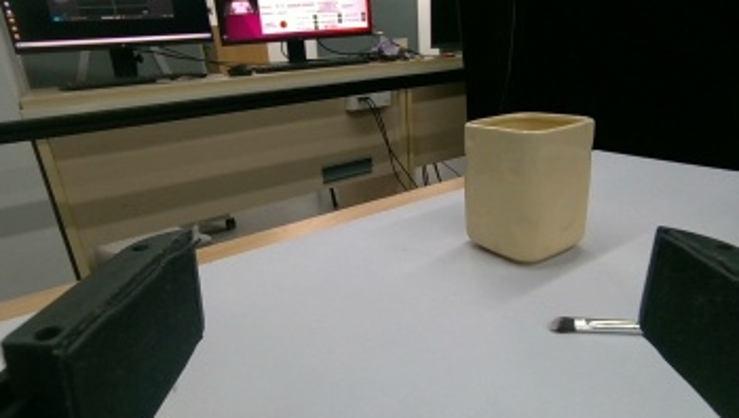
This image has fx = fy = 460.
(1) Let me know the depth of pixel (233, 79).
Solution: approximately 140.0 cm
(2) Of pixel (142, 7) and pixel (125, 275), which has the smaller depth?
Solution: pixel (125, 275)
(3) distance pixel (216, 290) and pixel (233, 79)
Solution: approximately 116.1 cm
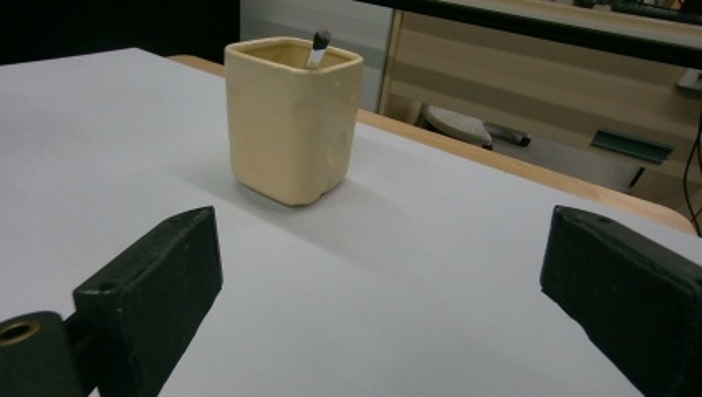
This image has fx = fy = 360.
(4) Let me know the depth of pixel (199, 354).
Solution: approximately 17.7 cm
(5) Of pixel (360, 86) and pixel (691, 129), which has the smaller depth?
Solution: pixel (360, 86)
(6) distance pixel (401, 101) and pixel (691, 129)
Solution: approximately 104.8 cm
